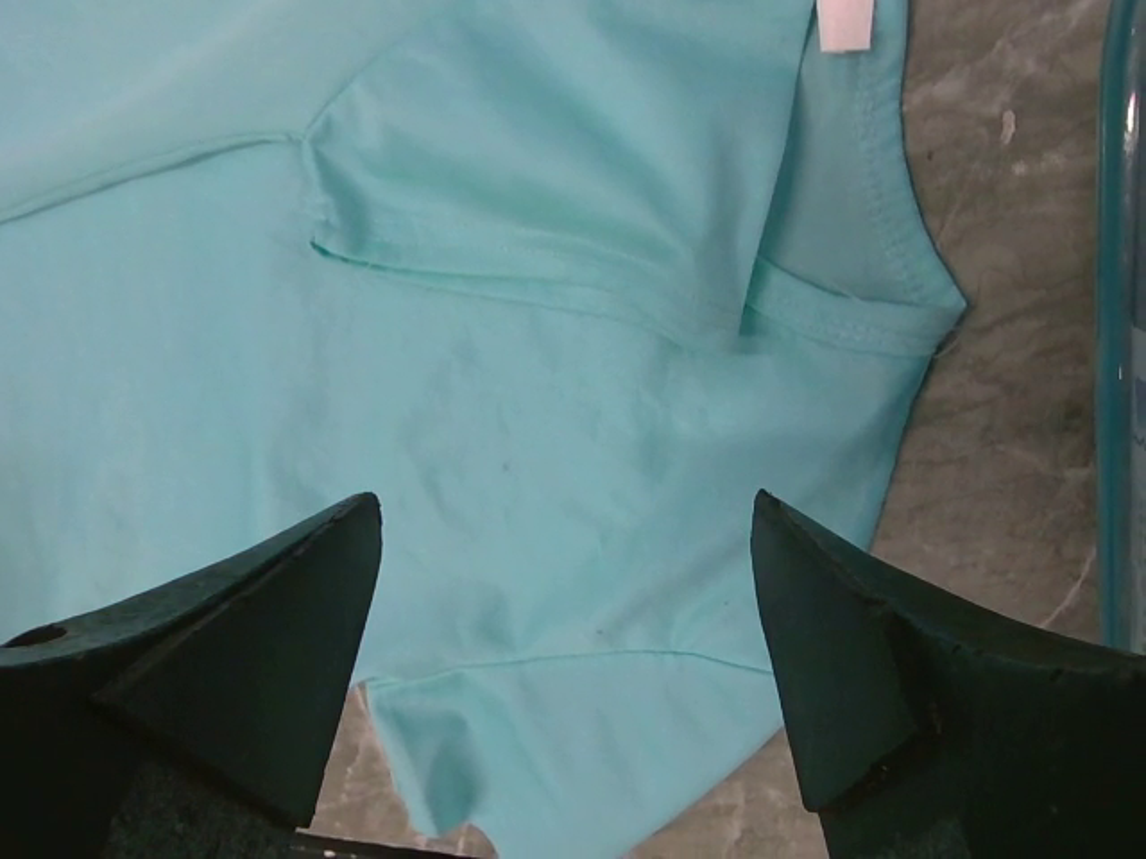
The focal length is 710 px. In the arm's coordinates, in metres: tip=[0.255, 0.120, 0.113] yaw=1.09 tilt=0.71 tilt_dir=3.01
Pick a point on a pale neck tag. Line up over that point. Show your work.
Pale neck tag: pixel (853, 31)
Spot straight below the gripper: (660, 416)
Offset right in the picture ≈ 0.055 m
Offset up in the picture ≈ 0.118 m
Picture right, in the arm's axes = (cos(yaw), sin(yaw)) = (cos(1.09), sin(1.09)) = (0.462, 0.887)
Picture up, in the arm's axes = (-sin(yaw), cos(yaw)) = (-0.887, 0.462)
Move = offset right * picture right + offset up * picture up = 0.055 * (0.462, 0.887) + 0.118 * (-0.887, 0.462) = (-0.079, 0.103) m
Target = tip + move = (0.255, 0.120) + (-0.079, 0.103) = (0.176, 0.223) m
Distance to move = sqrt((-0.079)^2 + 0.103^2) = 0.130 m
Already lined up (within 0.02 m)? 0.130 >= 0.02, so no
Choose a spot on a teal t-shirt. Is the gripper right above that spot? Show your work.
Teal t-shirt: pixel (566, 276)
Spot straight below the gripper: (660, 416)
Offset right in the picture ≈ -0.034 m
Offset up in the picture ≈ 0.049 m
Picture right, in the arm's axes = (cos(yaw), sin(yaw)) = (cos(1.09), sin(1.09)) = (0.462, 0.887)
Picture up, in the arm's axes = (-sin(yaw), cos(yaw)) = (-0.887, 0.462)
Move = offset right * picture right + offset up * picture up = -0.034 * (0.462, 0.887) + 0.049 * (-0.887, 0.462) = (-0.059, -0.008) m
Target = tip + move = (0.255, 0.120) + (-0.059, -0.008) = (0.196, 0.112) m
Distance to move = sqrt((-0.059)^2 + (-0.008)^2) = 0.060 m
Lined up (within 0.02 m)? 0.060 >= 0.02, so no
